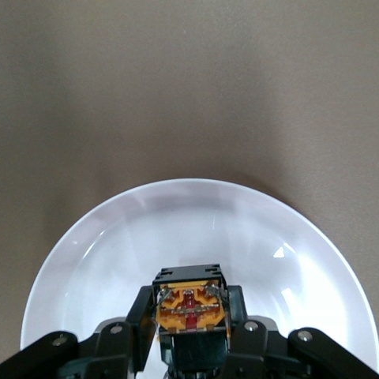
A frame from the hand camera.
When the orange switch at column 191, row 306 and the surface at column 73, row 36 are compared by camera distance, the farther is the surface at column 73, row 36.
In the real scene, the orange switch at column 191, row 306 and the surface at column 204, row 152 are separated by 3.2 in, point to point.
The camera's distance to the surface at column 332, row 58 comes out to 6.3 in.
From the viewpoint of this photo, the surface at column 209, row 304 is 5.5 in away.
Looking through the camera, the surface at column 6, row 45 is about 7.5 in away.
